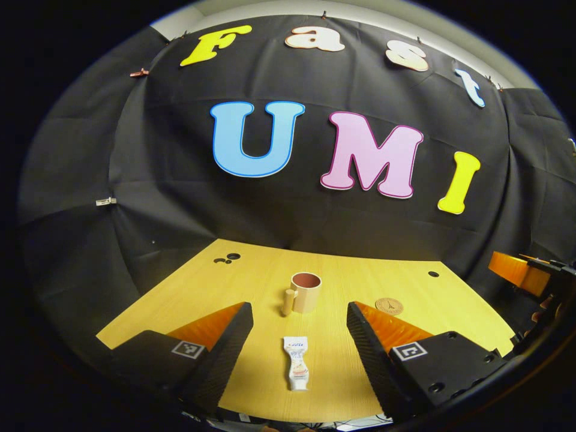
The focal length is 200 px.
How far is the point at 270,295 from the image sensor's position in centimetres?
50.3

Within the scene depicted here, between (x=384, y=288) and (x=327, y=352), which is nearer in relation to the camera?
(x=327, y=352)

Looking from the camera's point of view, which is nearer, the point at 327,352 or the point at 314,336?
the point at 327,352

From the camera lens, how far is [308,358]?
0.287 metres

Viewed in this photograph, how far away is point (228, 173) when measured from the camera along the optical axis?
2.194ft

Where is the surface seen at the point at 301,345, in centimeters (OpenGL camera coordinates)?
(2.1, -29.2, -30.0)

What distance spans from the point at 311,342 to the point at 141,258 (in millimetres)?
742

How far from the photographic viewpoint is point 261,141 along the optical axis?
0.603 metres

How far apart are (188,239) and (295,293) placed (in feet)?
1.942

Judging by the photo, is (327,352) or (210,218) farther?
(210,218)

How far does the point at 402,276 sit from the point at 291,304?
0.480 metres

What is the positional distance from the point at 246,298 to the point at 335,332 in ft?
0.842

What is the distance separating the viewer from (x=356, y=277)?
616mm

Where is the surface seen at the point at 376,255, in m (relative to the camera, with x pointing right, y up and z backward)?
(0.373, -0.192, -0.735)

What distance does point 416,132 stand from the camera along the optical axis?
1.648 ft

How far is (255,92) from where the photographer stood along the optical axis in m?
0.535

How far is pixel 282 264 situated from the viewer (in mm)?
682

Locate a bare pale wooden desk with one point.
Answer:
[254, 275]
